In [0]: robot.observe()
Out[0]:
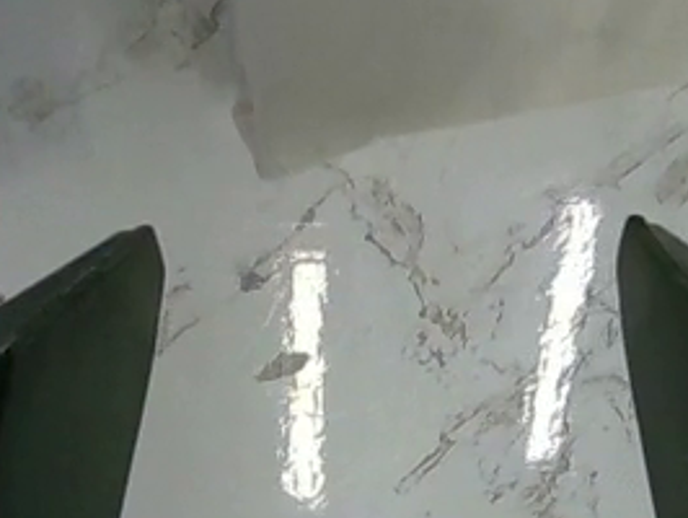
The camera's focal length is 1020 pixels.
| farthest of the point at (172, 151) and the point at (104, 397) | the point at (172, 151) |
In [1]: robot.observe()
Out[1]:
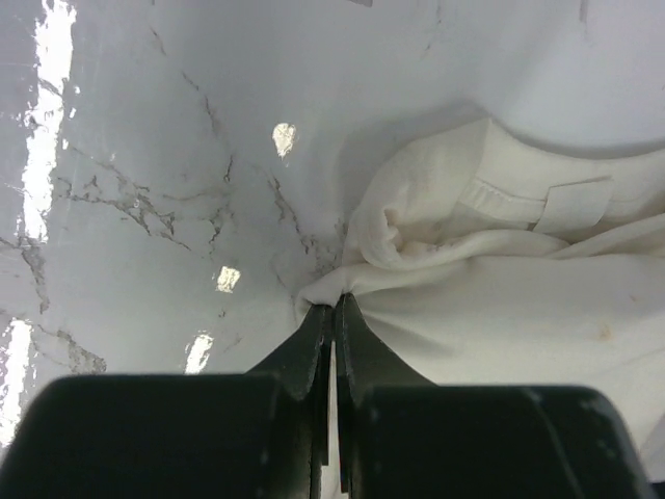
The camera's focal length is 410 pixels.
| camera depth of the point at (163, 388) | 1.3 inches |
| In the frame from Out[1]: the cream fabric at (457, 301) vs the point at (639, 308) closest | the cream fabric at (457, 301) |
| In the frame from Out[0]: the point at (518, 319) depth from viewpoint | 8.9 inches |
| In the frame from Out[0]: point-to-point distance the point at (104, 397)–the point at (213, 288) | 2.7 inches |
